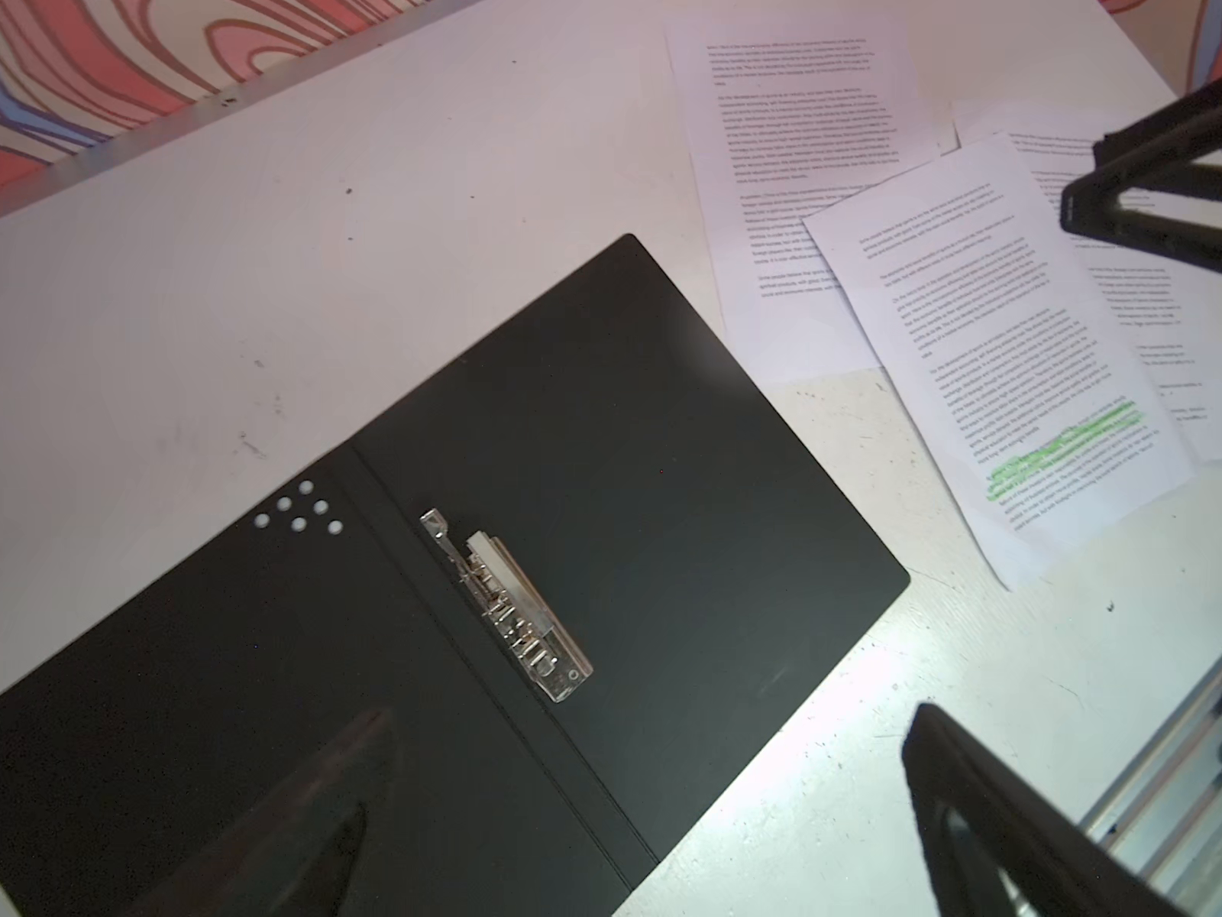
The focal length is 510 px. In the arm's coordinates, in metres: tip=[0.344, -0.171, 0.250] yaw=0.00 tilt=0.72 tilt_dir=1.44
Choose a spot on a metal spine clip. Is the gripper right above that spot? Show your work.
Metal spine clip: at (518, 616)
Where the gripper would land: (594, 637)
Error right in the image ~ -0.046 m
Error up in the image ~ 0.013 m
Image right, in the arm's axes = (cos(yaw), sin(yaw)) = (cos(0.00), sin(0.00)) = (1.000, 0.000)
Image up, in the arm's axes = (-sin(yaw), cos(yaw)) = (0.000, 1.000)
Move = error right * image right + error up * image up = -0.046 * (1.000, 0.000) + 0.013 * (0.000, 1.000) = (-0.046, 0.013) m
Target = tip + move = (0.344, -0.171) + (-0.046, 0.013) = (0.298, -0.158) m
Length of the move = sqrt((-0.046)**2 + 0.013**2) = 0.048 m
Lined up (within 0.02 m)? 0.048 >= 0.02, so no
